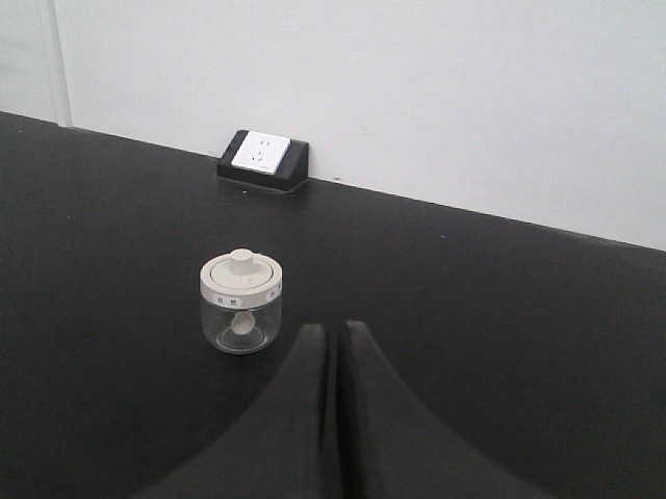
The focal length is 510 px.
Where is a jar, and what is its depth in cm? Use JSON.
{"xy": [239, 281], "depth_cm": 48.6}
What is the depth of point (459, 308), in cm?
62.2
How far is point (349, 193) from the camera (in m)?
0.913
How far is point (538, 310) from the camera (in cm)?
63.2
